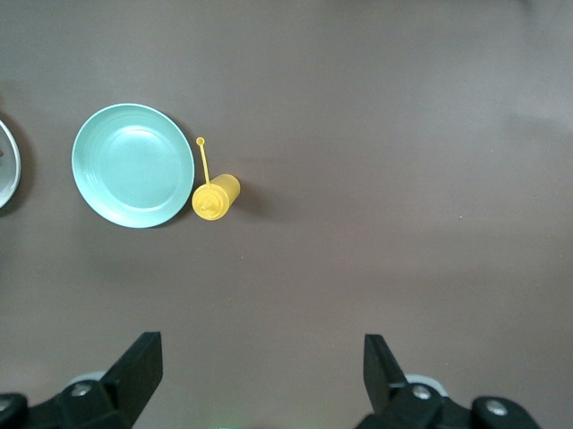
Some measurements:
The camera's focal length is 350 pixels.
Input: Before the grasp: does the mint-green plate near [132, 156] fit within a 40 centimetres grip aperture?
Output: yes
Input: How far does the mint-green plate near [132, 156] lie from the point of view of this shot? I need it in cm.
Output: around 56.9 centimetres
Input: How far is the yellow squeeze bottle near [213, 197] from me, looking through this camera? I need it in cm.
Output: around 43.7 centimetres
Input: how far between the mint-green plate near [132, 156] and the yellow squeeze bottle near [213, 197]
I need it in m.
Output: around 0.223 metres
